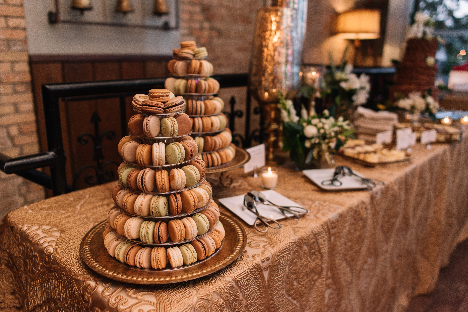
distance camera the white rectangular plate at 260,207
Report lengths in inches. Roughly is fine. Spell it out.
forty-seven inches
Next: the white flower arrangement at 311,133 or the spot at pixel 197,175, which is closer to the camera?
the spot at pixel 197,175
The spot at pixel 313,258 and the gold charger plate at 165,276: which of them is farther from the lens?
the spot at pixel 313,258
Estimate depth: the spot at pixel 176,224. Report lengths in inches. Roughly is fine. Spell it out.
thirty-three inches
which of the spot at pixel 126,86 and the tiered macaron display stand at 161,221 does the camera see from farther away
the spot at pixel 126,86
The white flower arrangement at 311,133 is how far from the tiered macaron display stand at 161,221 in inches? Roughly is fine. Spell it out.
thirty inches
